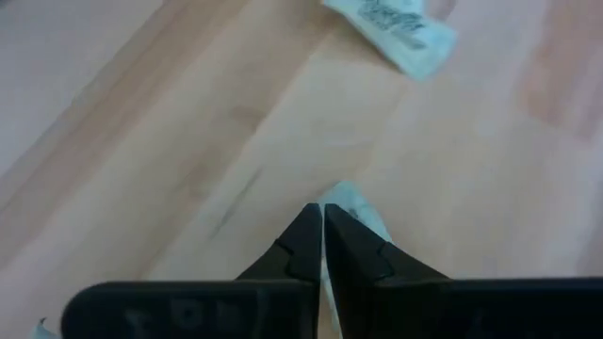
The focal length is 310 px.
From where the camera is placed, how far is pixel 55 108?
12.9 centimetres

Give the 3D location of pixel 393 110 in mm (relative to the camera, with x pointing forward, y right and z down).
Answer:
(140, 42, -26)

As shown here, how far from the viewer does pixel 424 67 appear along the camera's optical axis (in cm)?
14.3

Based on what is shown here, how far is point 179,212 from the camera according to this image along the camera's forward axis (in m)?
0.120

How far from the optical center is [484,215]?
12.8 cm

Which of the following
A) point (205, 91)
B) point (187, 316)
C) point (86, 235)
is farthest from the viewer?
point (205, 91)

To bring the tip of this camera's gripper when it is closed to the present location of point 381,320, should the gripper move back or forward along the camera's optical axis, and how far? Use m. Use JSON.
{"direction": "back", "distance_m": 0.053}

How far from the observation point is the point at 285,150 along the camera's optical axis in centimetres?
13.0

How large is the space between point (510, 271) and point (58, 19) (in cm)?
22.6

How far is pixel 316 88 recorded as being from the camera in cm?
14.0

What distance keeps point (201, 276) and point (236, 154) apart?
0.049 meters

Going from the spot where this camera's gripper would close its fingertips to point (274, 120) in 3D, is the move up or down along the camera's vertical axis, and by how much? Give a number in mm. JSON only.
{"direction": "up", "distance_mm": 40}

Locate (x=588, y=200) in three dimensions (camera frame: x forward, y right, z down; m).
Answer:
(0.133, 0.126, 0.014)

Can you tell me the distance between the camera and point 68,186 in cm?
11.9

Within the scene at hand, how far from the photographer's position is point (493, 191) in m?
0.131

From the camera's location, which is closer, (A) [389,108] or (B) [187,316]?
(B) [187,316]

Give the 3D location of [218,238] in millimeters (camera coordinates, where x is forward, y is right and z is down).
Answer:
(118, -31, 27)

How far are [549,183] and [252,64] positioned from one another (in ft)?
0.468

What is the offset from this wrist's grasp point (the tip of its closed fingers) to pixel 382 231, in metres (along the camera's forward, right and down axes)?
(0.012, 0.022, 0.006)

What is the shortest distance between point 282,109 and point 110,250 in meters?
0.087

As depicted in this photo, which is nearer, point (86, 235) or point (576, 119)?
point (86, 235)

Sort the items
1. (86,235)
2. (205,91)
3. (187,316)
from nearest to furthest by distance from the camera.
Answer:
(187,316) → (86,235) → (205,91)

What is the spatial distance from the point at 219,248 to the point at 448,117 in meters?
0.115

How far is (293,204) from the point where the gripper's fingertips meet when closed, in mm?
20

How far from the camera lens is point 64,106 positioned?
0.129 metres

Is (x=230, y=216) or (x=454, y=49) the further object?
(x=454, y=49)

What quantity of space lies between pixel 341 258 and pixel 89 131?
0.379ft
